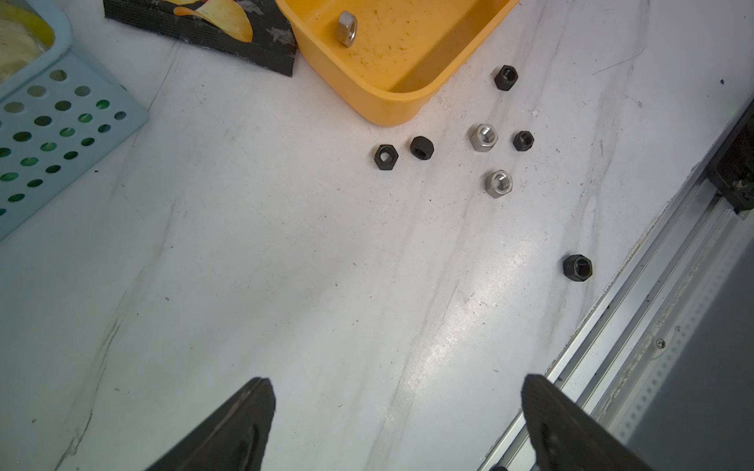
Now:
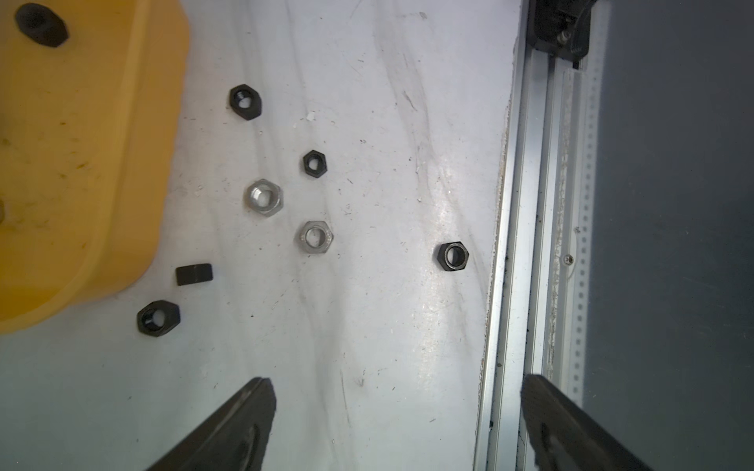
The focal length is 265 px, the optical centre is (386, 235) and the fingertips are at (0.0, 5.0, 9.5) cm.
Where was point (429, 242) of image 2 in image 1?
[564, 247]
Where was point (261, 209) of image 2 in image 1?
[478, 142]
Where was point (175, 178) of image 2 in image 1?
[441, 90]
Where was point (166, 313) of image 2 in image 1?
[390, 158]
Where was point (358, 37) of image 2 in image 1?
[590, 89]
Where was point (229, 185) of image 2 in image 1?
[465, 116]
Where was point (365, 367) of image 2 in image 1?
[475, 292]
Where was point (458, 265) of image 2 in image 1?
[582, 275]
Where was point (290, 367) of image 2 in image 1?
[431, 250]
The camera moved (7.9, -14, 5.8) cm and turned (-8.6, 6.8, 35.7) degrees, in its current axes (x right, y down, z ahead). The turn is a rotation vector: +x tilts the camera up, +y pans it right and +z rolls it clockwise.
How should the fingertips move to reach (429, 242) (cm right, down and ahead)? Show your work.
Same point in image 1: (564, 247)
Lens distortion: small
Without the rotation = (564, 247) rotated by (8.6, -6.8, -35.7) degrees = (491, 116)
Shift in y = 116 - 242 = -126 px
Pixels from centre = 116 - 235 = -119 px
Depth = (focal length × move down - pixels from centre × move ahead) / shift = (265 × (-14) - (-119) × 5.8) / (-126) = (-3710 - (-690.2)) / (-126) = -3019.8 / (-126) = 24.0 cm
Right of the camera = (x - centre x) × depth / focal length = (429 - 386) × 24.0 / 265 = 3.9 cm
Down from the camera = (y - centre y) × depth / focal length = (242 - 235) × 24.0 / 265 = 0.6 cm
Offset = (right, down, depth) - fingertips = (3.9, 0.6, 24.0) - (0.0, 5.0, 9.5) = (3.9, -4.4, 14.5) cm
Between the fingers? no
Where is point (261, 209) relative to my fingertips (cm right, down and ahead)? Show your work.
Same point in image 1: (478, 142)
Lens distortion: small
Without the rotation = (478, 142) rotated by (8.6, -6.8, -35.7) degrees = (365, 69)
Shift in y = 69 - 209 = -140 px
Pixels from centre = 69 - 235 = -166 px
Depth = (focal length × move down - pixels from centre × move ahead) / shift = (265 × (-14) - (-166) × 5.8) / (-140) = (-3710 - (-962.8)) / (-140) = -2747.2 / (-140) = 19.6 cm
Right of the camera = (x - centre x) × depth / focal length = (261 - 386) × 19.6 / 265 = -9.2 cm
Down from the camera = (y - centre y) × depth / focal length = (209 - 235) × 19.6 / 265 = -1.9 cm
Offset = (right, down, depth) - fingertips = (-9.2, -1.9, 19.6) - (0.0, 5.0, 9.5) = (-9.2, -6.9, 10.1) cm
Between the fingers? no
